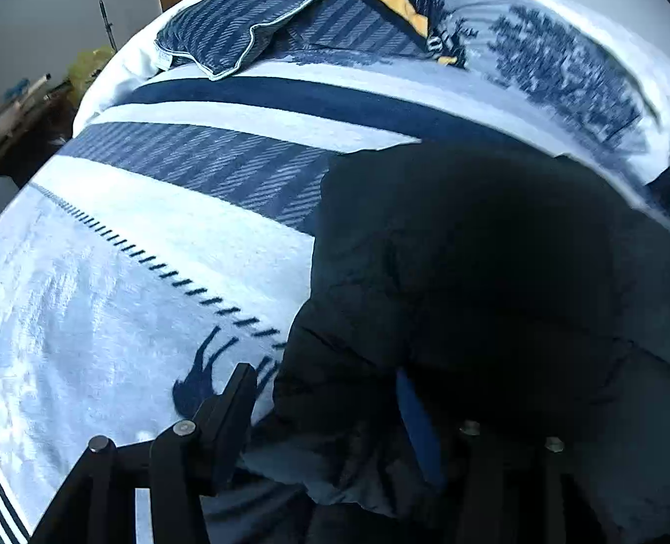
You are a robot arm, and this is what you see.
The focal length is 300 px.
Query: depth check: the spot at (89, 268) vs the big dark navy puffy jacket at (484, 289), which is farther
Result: the spot at (89, 268)
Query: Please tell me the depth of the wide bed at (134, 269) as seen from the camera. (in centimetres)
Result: 18.0 centimetres
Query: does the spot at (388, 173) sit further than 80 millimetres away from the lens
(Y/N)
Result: Y
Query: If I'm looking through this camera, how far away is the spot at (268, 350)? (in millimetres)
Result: 151 millimetres
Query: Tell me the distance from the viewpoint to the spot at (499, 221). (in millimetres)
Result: 106 millimetres
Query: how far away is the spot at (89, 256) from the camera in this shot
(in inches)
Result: 7.4 inches
